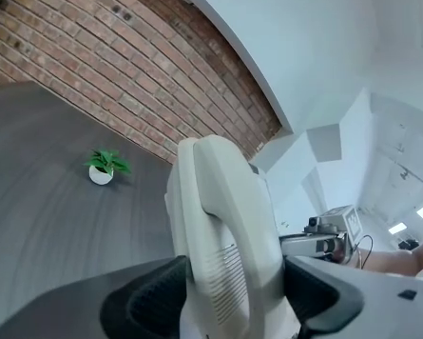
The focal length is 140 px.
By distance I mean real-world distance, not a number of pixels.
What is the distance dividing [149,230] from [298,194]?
64.89 inches

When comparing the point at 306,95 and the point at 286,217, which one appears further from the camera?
the point at 286,217

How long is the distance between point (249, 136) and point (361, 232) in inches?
32.55

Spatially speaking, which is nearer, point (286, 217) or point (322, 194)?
point (322, 194)

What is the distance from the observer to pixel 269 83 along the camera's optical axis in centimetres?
63.9

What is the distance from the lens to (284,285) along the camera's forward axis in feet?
0.21

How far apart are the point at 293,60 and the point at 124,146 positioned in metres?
0.93

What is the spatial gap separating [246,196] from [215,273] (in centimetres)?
5.0

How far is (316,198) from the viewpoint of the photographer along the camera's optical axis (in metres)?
1.76

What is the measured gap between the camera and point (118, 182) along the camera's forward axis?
39.9cm

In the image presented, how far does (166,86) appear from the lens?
63.7 cm

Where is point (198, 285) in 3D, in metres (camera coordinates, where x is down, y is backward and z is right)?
(0.068, -0.069, -0.010)

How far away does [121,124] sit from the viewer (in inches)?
25.42

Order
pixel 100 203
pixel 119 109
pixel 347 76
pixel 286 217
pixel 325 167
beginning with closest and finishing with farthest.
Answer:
pixel 100 203 → pixel 119 109 → pixel 347 76 → pixel 325 167 → pixel 286 217

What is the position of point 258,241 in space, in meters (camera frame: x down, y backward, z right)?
(0.037, -0.065, 0.024)

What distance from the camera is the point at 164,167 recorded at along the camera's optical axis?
0.72 m

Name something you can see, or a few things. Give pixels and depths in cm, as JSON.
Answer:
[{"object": "plant", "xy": [103, 167], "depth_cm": 31.9}, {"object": "handset", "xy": [257, 256], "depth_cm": 6.2}]

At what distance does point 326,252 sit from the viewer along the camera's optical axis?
16.3 centimetres
